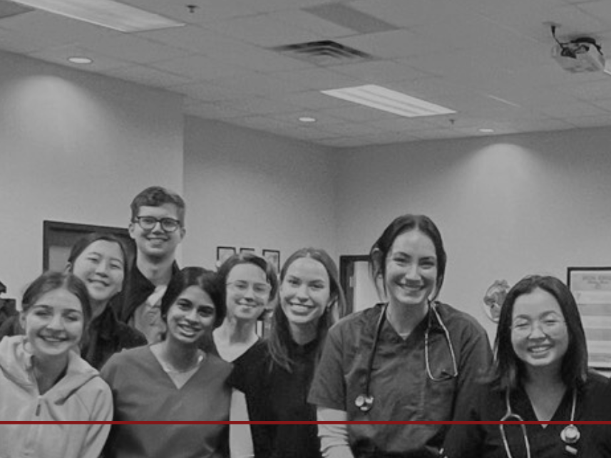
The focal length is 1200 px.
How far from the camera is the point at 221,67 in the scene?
7.22 metres

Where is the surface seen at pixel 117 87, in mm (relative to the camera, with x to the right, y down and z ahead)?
(-1174, -885, 7645)

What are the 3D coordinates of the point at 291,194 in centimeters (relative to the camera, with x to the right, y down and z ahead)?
(-12, -29, 1014)

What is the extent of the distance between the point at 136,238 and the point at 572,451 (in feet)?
4.60

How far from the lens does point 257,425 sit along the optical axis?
116 inches

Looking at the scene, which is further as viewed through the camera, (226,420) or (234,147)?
(234,147)

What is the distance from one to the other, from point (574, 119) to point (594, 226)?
37.3 inches

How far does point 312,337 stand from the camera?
3001 millimetres

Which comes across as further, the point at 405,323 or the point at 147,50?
the point at 147,50

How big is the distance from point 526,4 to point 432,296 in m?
3.03

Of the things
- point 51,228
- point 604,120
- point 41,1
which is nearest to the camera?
point 41,1

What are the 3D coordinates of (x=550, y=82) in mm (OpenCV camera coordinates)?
(1547, -923, 7505)

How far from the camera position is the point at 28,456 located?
2877mm

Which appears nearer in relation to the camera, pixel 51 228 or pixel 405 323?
pixel 405 323

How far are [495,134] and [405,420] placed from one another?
7232 mm

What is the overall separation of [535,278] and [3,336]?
4.75 feet

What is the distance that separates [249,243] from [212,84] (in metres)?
2.11

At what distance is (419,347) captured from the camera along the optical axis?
2824 millimetres

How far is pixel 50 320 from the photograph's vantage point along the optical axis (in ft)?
9.59

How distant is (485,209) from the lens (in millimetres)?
9848

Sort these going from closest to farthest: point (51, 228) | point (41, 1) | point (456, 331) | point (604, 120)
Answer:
point (456, 331) < point (41, 1) < point (51, 228) < point (604, 120)

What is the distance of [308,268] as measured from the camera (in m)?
2.96

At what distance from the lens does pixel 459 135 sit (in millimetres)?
9809
